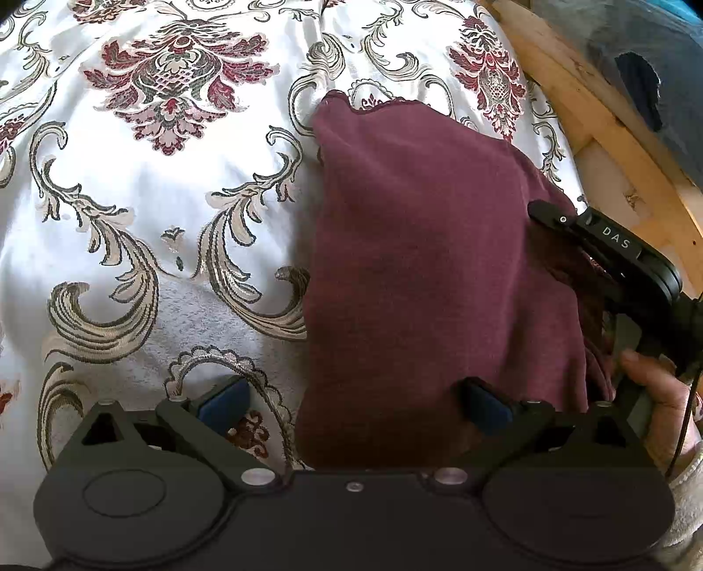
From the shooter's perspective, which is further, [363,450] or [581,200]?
[581,200]

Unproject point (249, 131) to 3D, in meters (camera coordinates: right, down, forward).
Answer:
(-0.084, -0.135, 0.224)

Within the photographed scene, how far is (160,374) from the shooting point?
0.428 ft

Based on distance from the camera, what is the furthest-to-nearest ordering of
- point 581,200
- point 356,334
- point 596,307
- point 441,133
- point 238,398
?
point 581,200, point 441,133, point 596,307, point 356,334, point 238,398

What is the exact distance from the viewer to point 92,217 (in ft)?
0.482

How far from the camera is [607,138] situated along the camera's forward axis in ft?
1.080

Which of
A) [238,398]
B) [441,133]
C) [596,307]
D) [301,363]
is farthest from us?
[441,133]

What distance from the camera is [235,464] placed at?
0.064m

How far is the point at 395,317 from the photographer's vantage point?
5.99 inches

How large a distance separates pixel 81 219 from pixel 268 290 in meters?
0.130

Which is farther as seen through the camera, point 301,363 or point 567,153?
point 567,153

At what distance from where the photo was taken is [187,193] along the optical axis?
183 mm

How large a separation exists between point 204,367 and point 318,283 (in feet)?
0.231

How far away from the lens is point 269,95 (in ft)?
0.768

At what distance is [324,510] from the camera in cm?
5.1

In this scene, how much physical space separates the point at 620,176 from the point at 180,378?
564mm

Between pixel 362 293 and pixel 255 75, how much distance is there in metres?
0.221

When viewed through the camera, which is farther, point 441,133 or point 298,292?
point 441,133

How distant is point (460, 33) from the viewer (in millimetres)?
317

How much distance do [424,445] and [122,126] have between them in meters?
0.280

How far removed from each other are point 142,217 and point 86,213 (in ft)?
0.132

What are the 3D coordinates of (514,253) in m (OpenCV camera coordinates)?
(0.101, -0.032, 0.192)

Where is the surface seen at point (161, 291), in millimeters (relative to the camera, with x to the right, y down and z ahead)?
(-99, -6, 147)
